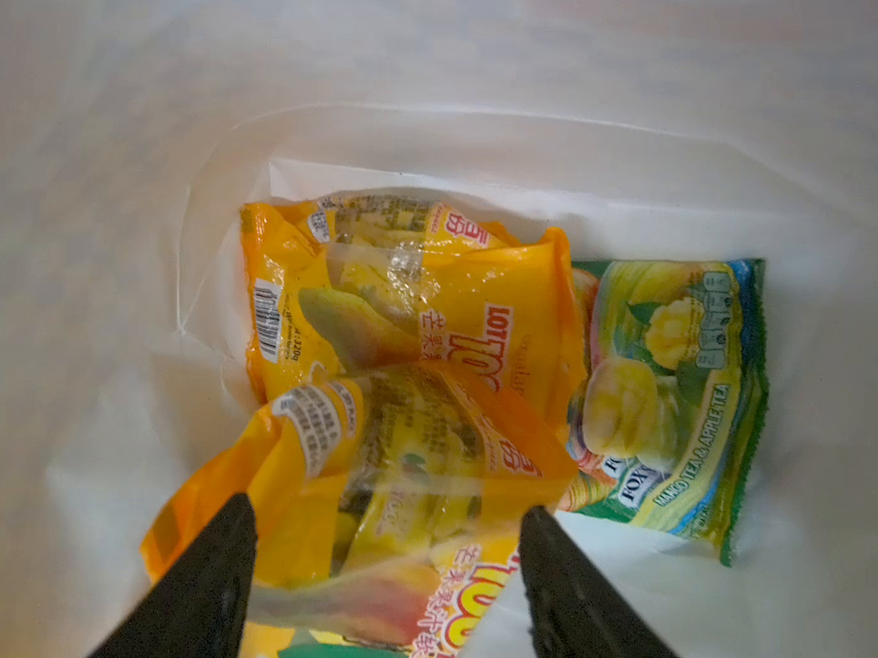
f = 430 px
Since the orange-yellow packet at (382, 282) won't move, the green packet at (667, 410) must go to the left in the image to meet it.
Vertical direction of the green packet at (667, 410) from the orange-yellow packet at (382, 282) in the frame: down
